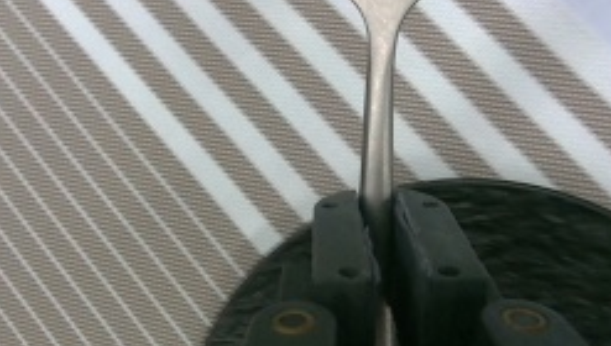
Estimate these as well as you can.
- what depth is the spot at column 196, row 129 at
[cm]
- Somewhere near 23.3 centimeters.
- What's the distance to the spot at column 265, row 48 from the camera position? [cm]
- It's roughly 22.8 centimeters from the lens.
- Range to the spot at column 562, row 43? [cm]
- Depth: 19.8 centimeters.
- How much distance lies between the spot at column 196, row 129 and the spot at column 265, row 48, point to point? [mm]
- That's roughly 45 millimeters.
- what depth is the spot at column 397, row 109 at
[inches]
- Depth: 8.3 inches.
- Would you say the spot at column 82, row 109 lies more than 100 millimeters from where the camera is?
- yep
